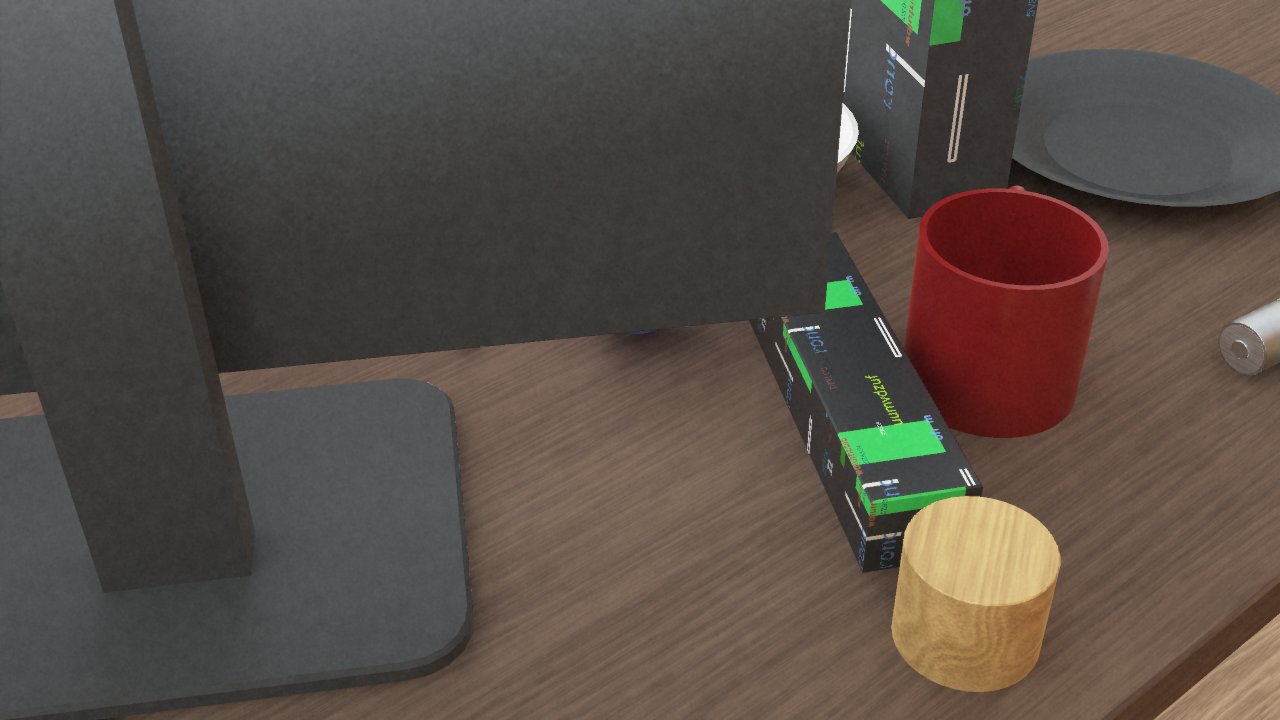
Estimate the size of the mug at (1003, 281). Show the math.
Physical size ≈ 11.1 cm
Opposite edges: (970, 433), (1024, 189)
Size in the image = √((1024 − 970)² + (433 − 189)²) = 250 px
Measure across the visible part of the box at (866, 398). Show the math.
Physical size ≈ 5.6 cm
Opposite edges: (801, 436), (915, 370)
Size in the image = √((915 − 801)² + (436 − 370)²) = 132 px
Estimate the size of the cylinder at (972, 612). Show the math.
Physical size ≈ 7.0 cm
Opposite edges: (962, 690), (989, 498)
Size in the image = √((989 − 962)² + (690 − 498)²) = 194 px
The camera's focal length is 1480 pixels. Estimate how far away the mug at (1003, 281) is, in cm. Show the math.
Distance from the camera = focal length × physical size ÷ size in the image = 1480 × 11.1 ÷ 250 = 65.7 cm
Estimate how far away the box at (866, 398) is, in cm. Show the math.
Distance from the camera = focal length × physical size ÷ size in the image = 1480 × 5.6 ÷ 132 = 62.8 cm
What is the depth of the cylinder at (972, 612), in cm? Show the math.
Distance from the camera = focal length × physical size ÷ size in the image = 1480 × 7.0 ÷ 194 = 53.4 cm
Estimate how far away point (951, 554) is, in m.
0.52
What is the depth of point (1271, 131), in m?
0.82
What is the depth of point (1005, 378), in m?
0.62
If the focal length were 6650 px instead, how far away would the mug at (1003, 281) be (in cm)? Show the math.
Distance from the camera = focal length × physical size ÷ size in the image = 6650 × 11.1 ÷ 250 = 295.3 cm
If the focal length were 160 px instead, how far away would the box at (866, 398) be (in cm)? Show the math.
Distance from the camera = focal length × physical size ÷ size in the image = 160 × 5.6 ÷ 132 = 6.8 cm
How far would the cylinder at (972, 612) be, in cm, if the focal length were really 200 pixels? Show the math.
Distance from the camera = focal length × physical size ÷ size in the image = 200 × 7.0 ÷ 194 = 7.2 cm
